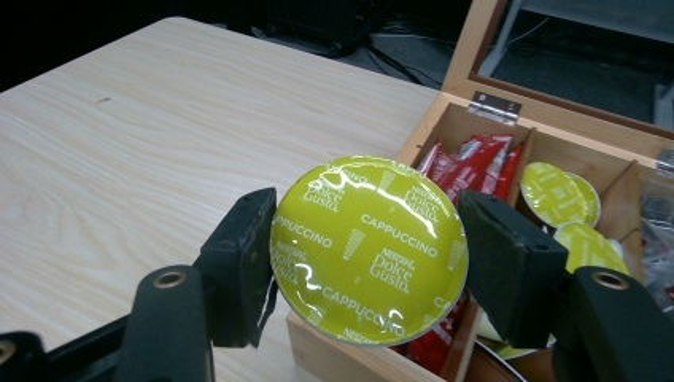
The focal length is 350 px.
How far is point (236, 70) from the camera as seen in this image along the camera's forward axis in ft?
1.466

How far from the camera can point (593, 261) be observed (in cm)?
17.5

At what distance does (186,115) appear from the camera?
15.00 inches

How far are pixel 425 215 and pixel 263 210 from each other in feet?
0.125

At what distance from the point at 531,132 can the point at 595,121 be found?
44 mm

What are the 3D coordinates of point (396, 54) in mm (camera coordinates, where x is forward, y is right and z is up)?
(1758, 307, 691)

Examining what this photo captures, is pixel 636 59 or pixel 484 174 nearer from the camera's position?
pixel 484 174

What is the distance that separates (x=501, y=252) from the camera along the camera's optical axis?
7.3cm

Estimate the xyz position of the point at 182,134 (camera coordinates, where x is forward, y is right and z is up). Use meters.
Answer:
(0.359, -0.161, 0.058)

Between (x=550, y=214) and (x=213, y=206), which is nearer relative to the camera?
(x=550, y=214)

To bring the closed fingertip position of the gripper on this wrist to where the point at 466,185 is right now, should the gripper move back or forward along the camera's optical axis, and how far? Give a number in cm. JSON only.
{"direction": "forward", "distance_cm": 10.6}

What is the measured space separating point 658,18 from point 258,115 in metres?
2.314

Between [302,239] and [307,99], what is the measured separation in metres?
0.352

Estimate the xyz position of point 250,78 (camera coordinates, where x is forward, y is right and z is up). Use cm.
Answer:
(43.5, -10.8, 14.1)

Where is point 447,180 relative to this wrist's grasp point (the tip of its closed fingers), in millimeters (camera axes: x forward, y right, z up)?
(103, 60, 13)

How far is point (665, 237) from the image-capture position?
0.214 meters

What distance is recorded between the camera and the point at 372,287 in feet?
0.242

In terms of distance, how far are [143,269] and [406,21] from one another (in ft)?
6.983

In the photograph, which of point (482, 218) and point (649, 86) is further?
point (649, 86)

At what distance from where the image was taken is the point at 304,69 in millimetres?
455

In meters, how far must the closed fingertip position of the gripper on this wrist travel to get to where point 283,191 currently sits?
0.207

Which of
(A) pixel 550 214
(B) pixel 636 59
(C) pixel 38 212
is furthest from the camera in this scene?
(B) pixel 636 59

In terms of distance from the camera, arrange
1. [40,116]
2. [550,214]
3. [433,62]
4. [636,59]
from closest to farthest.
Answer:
[550,214], [40,116], [433,62], [636,59]

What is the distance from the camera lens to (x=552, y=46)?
6.839 feet

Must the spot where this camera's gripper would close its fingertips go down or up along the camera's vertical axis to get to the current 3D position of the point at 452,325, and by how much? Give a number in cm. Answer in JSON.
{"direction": "down", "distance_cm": 6.5}

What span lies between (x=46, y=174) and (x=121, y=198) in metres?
0.083

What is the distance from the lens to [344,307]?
73mm
